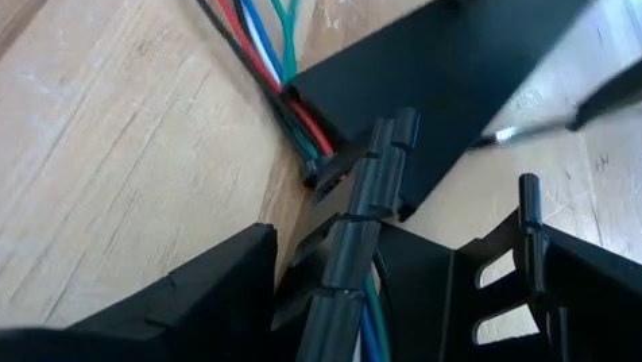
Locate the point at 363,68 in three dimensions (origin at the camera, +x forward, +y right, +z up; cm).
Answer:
(14.1, 1.4, 3.7)

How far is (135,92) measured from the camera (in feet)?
0.394

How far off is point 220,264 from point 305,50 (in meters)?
0.091

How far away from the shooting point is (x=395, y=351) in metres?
0.109

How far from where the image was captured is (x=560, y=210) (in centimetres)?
16.5

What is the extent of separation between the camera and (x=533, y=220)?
9.7cm

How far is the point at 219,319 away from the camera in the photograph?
0.074m

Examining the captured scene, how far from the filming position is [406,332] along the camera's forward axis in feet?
0.366

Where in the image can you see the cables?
(255,19)

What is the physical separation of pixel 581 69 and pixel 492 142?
0.323ft

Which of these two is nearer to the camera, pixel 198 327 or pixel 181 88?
pixel 198 327

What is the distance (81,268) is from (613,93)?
190 mm

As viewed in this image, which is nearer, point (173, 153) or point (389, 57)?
point (173, 153)

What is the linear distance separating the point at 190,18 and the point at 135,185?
0.058m

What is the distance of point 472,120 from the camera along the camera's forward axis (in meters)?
0.144

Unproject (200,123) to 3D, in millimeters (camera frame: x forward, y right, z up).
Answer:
(123, -33, 16)

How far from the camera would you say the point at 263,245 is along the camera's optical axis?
93 mm

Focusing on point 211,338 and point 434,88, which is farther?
point 434,88
